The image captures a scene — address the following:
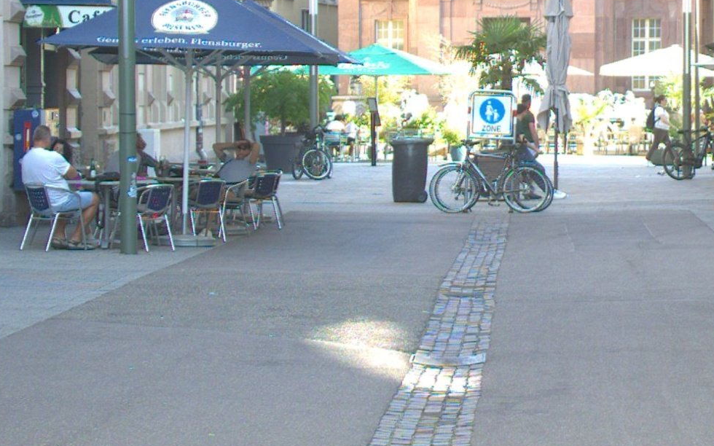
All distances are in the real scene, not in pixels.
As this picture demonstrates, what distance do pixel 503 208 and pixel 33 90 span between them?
9.17 metres

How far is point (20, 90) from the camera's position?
1237 inches

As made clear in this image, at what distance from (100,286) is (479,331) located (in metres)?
4.41

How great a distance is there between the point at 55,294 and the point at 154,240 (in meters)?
5.65

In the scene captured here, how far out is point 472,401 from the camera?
1444cm

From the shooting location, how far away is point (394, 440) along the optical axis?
1238 cm

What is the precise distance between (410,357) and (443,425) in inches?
139

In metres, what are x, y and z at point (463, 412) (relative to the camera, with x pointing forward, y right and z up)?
(13.89, 0.59, -1.05)

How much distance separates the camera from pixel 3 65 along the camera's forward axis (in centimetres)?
3024

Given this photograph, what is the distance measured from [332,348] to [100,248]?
10377 millimetres

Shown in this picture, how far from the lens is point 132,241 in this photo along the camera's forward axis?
27602mm

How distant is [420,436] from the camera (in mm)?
12731

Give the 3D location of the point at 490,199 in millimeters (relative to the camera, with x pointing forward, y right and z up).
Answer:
(36904, 1973, 348)

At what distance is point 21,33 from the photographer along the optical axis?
103 feet

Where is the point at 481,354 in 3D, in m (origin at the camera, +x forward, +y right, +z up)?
(17.23, 0.86, -0.90)

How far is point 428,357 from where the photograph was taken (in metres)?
17.1

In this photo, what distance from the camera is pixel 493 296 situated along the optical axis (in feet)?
70.0
